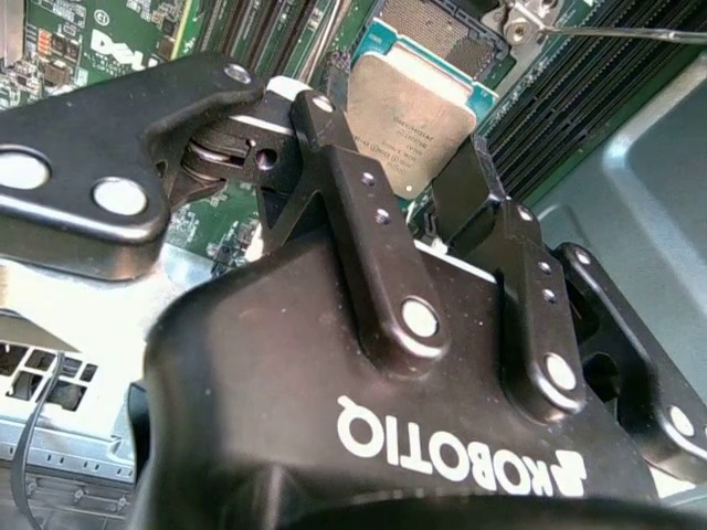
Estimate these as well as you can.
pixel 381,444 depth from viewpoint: 63 millimetres
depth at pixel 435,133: 165 millimetres
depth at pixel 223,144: 116 millimetres
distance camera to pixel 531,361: 81 millimetres
